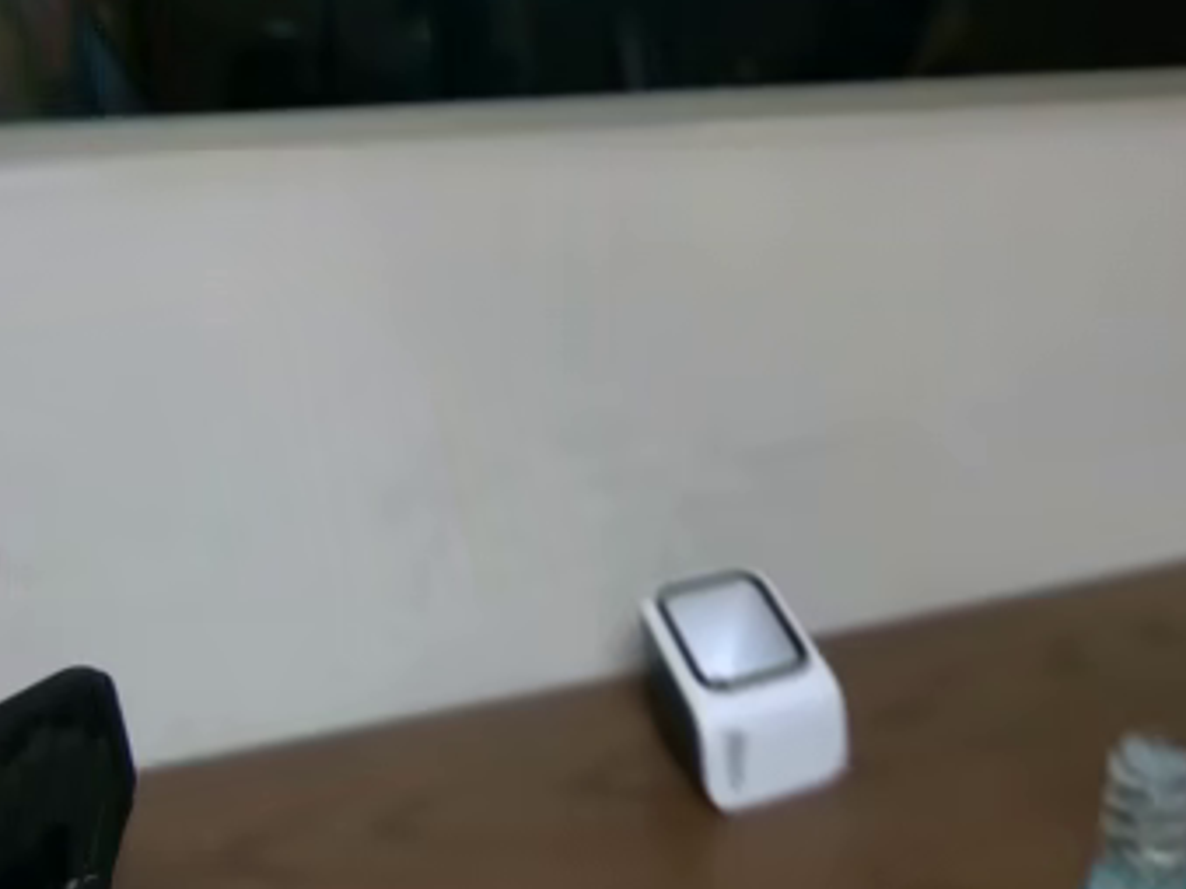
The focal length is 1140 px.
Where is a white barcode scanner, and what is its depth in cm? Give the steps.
Position in the image: (746, 701)
Endpoints: (707, 579), (779, 795)
Span in the image = √((779 - 707)² + (795 - 579)²) = 228 px
Actual span ≈ 13.0 cm
Depth = focal length · actual span / span in the image = 1140 · 13.0 / 228 = 65.0 cm
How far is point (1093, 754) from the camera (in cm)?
66.6
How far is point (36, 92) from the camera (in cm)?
62.0
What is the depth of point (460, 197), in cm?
66.1
